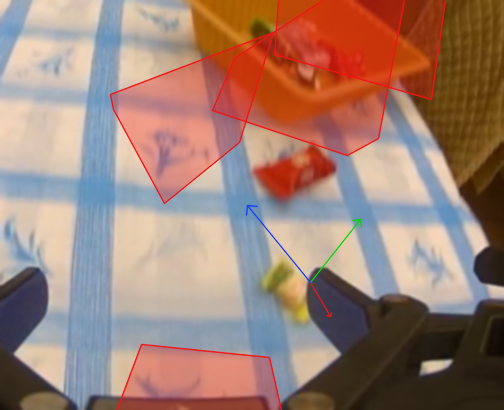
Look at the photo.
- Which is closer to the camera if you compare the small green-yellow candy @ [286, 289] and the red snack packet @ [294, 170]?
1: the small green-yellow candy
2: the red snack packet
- 1
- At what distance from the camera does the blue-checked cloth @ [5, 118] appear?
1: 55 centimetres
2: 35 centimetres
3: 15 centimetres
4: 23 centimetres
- 2
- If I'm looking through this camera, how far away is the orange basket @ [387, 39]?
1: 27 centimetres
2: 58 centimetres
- 2
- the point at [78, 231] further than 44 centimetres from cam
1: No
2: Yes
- 1
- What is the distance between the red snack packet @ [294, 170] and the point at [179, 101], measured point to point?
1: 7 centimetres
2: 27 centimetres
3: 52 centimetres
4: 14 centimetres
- 4
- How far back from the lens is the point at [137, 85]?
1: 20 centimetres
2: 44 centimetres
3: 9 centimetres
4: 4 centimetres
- 2
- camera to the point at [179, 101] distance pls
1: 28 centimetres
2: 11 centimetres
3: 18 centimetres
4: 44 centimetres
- 4
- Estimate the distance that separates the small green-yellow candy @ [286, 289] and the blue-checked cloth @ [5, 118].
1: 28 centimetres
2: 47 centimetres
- 1
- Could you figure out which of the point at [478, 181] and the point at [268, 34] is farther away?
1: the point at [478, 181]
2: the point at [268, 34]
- 1
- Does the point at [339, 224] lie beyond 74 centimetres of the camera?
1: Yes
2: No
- 2
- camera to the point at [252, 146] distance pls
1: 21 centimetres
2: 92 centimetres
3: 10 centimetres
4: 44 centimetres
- 4
